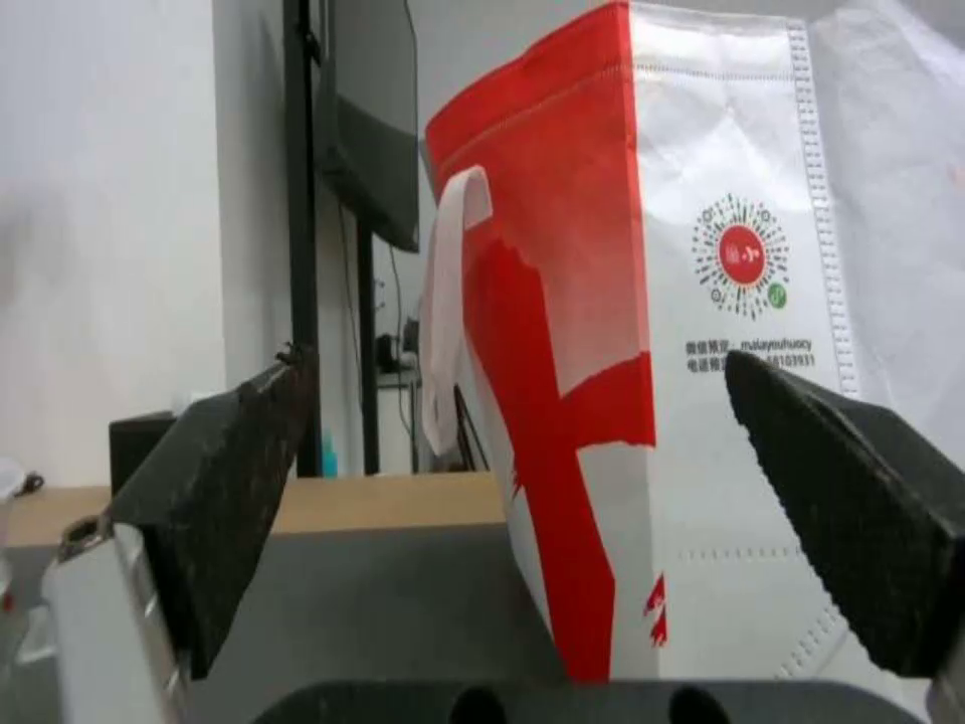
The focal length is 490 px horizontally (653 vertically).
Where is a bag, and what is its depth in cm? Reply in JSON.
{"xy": [641, 234], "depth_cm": 22.5}
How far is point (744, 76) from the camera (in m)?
0.238
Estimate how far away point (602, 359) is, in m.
0.229
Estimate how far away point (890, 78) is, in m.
0.228
